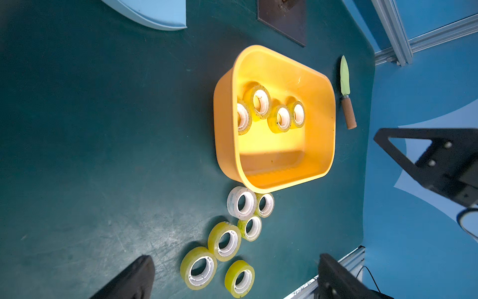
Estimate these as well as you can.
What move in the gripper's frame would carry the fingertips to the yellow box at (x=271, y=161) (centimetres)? It's 6.5 cm right, 5.3 cm down and 20.9 cm forward.
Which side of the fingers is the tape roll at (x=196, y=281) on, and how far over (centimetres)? 5.0 cm left, more or less.
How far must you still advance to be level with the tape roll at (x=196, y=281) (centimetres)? It's 6.2 cm.
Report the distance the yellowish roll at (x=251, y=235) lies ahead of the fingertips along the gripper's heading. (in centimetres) Around 12.9 cm to go.
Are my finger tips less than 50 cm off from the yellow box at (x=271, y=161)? Yep
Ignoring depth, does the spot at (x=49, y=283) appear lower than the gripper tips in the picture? Yep.
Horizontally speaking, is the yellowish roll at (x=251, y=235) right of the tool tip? Yep
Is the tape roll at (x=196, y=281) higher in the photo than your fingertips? Nope.
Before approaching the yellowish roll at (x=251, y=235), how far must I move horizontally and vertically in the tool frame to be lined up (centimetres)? Shift 2.5 cm right and 13.7 cm down.
